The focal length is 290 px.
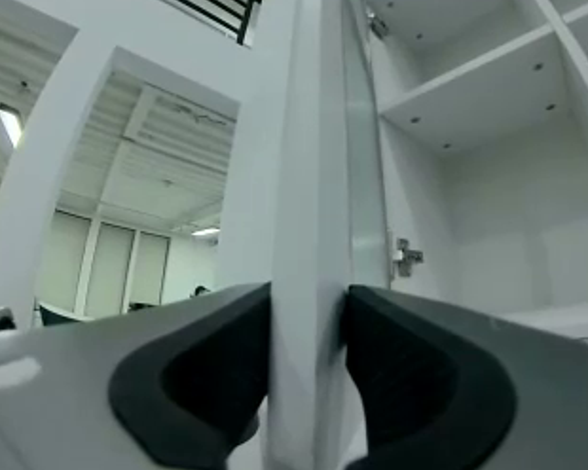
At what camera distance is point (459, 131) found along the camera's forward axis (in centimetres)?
42.0

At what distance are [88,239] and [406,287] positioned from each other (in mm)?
6559

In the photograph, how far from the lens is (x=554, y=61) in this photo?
23.3 cm

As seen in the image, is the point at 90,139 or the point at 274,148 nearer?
the point at 274,148

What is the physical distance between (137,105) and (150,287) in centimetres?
528.8

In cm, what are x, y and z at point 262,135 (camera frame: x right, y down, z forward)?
(-14.8, -44.4, 124.0)

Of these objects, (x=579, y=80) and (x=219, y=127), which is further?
(x=219, y=127)

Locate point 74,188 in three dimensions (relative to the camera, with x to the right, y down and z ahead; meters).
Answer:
(-3.242, -0.492, 3.708)

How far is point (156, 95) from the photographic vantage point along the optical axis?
1.61 metres

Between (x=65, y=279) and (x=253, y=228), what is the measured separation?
5992 millimetres

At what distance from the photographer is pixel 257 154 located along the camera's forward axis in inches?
48.89

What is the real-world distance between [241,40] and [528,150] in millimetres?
2022

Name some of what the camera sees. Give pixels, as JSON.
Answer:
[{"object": "door", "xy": [317, 105]}]

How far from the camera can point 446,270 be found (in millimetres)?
450

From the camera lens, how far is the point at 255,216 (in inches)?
45.60

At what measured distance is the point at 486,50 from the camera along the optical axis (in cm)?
44.2

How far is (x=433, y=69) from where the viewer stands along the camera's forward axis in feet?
1.81
